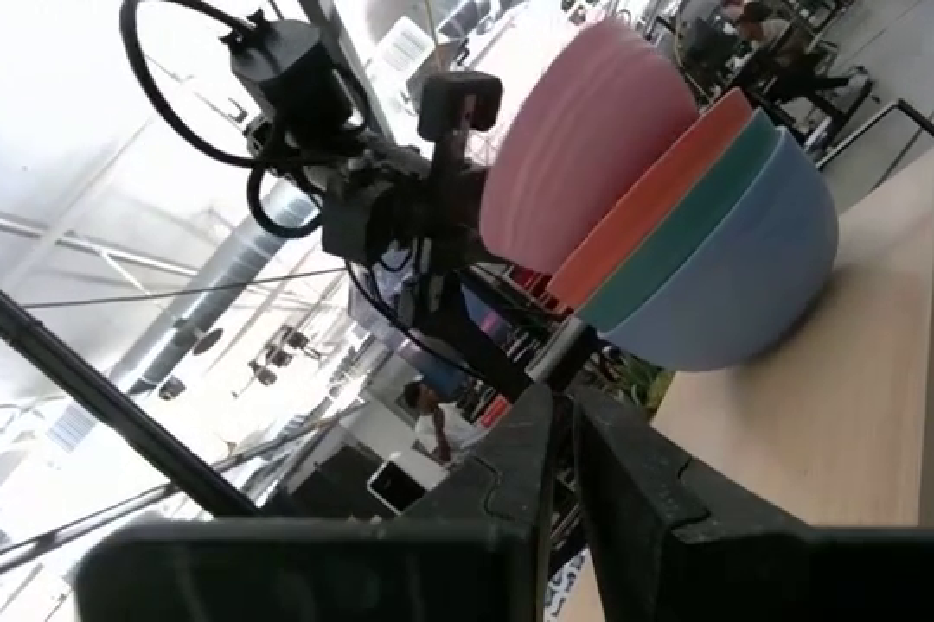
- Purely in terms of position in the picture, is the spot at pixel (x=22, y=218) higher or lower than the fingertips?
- Higher.
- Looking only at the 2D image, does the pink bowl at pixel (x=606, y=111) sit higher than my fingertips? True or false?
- True.
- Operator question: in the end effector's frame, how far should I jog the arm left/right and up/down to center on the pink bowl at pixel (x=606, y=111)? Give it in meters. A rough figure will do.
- Right 0.03 meters, up 0.05 meters.
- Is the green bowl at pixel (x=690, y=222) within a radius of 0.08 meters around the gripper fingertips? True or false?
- False.
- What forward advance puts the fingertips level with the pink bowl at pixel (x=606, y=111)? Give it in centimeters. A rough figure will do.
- ~20 centimeters.
